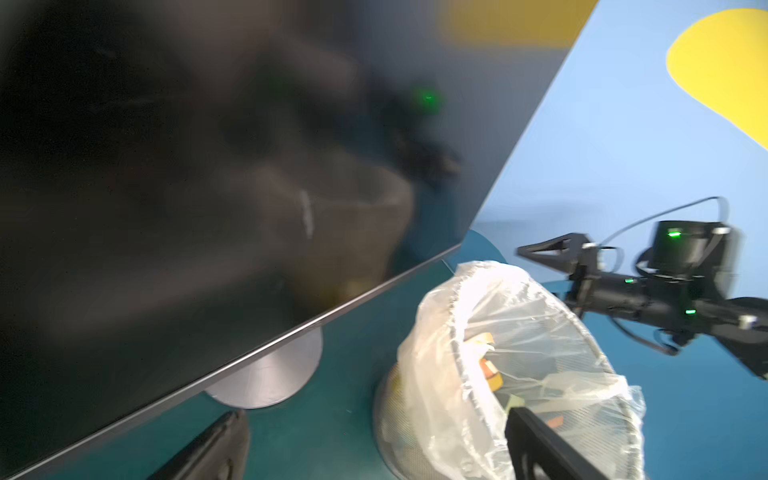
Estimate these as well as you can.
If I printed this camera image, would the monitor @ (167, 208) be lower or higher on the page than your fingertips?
higher
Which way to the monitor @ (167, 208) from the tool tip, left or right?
left
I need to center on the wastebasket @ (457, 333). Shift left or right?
right
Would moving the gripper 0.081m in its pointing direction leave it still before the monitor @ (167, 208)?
no
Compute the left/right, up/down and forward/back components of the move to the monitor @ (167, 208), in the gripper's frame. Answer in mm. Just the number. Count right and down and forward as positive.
-89, -54, 46
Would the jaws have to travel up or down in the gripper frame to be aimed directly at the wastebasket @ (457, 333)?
down
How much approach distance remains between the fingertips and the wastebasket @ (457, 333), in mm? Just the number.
125
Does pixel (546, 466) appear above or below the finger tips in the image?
below
